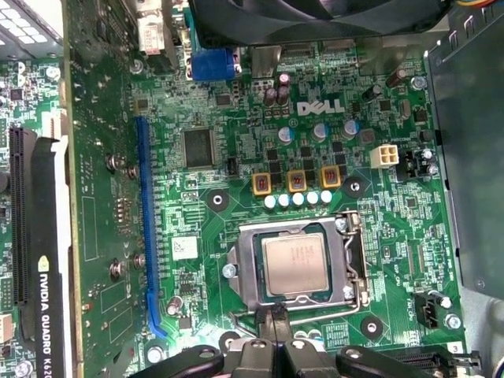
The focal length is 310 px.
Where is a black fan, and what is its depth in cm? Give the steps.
Location: (226, 23)
Edges: (195, 24), (435, 24)
Size in pixels = 435 - 195 = 240 px
True size ≈ 9.1 cm
Depth = focal length × true size / size in pixels = 310 × 9.1 / 240 = 11.8 cm
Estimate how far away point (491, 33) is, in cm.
14.1
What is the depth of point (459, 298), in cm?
17.5
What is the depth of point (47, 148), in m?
0.099
